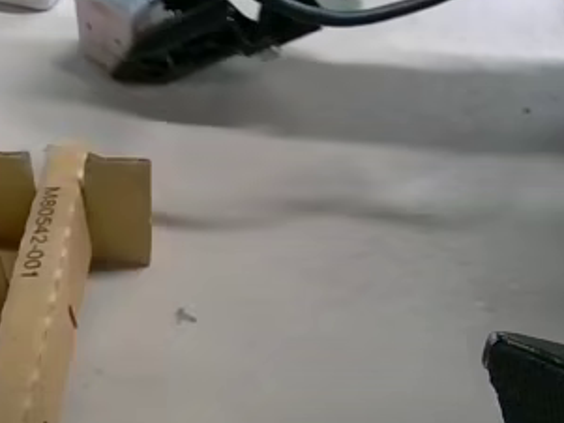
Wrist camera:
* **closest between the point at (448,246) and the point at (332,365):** point at (332,365)
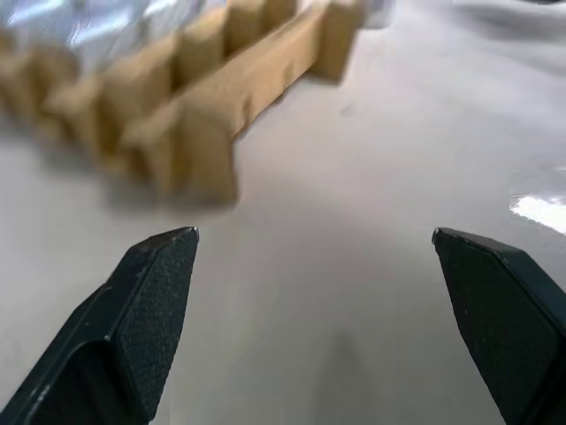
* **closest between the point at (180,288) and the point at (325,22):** point at (180,288)
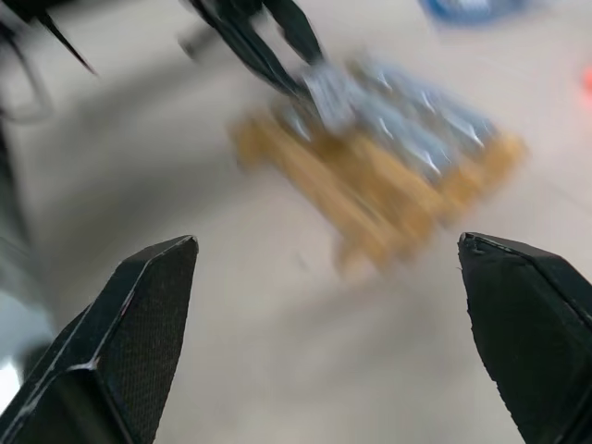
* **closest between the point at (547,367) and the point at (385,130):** point at (547,367)
